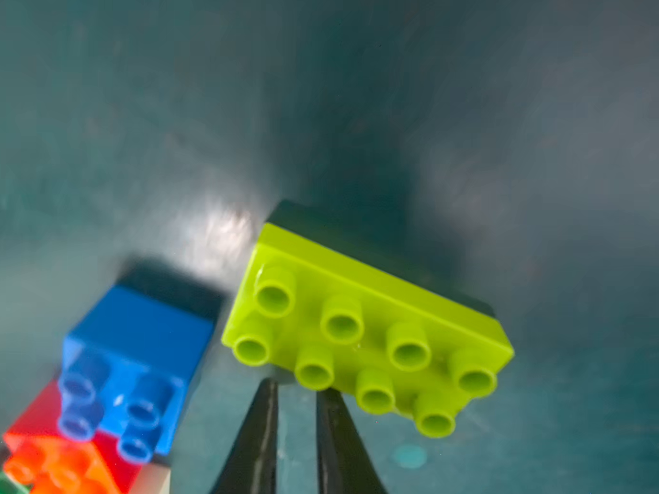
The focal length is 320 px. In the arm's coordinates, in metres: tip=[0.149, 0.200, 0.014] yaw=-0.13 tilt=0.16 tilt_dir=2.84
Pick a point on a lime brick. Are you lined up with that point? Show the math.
Lime brick: pixel (367, 331)
Going straight down, the gripper lands at: (290, 383)
Gap right in the picture: about 0.019 m
Gap up in the picture: about 0.034 m
Picture right, in the arm's axes = (cos(yaw), sin(yaw)) = (cos(-0.13), sin(-0.13)) = (0.992, -0.130)
Picture up, in the arm's axes = (-sin(yaw), cos(yaw)) = (0.130, 0.992)
Move = gap right * picture right + gap up * picture up = 0.019 * (0.992, -0.130) + 0.034 * (0.130, 0.992) = (0.023, 0.031) m
New position = tip + move = (0.149, 0.200) + (0.023, 0.031) = (0.172, 0.231) m
Distance to move = sqrt(0.023^2 + 0.031^2) = 0.039 m
Lined up (within 0.02 m)? 0.039 >= 0.02, so no
